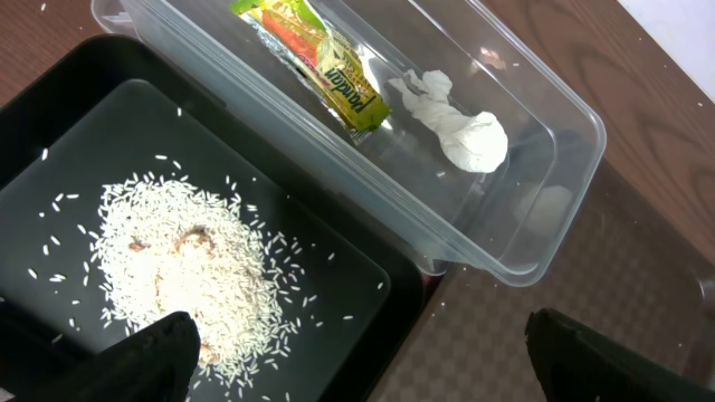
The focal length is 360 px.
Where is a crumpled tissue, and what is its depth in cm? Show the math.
Pixel: (458, 127)
Edge pixels: (421, 77), (496, 167)
Size in pixels = √((496 − 421)² + (167 − 77)²) = 117 px
Actual size ≈ 9.2 cm
Distance from the camera = focal length × actual size ÷ size in pixels = 360 × 9.2 ÷ 117 = 28.3 cm
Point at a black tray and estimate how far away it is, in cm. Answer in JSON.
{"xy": [334, 324], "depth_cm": 27.6}
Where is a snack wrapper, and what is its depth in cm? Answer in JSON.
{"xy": [318, 67], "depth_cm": 27.7}
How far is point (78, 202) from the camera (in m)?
0.237
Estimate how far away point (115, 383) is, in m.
0.065
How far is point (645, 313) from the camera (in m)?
0.366
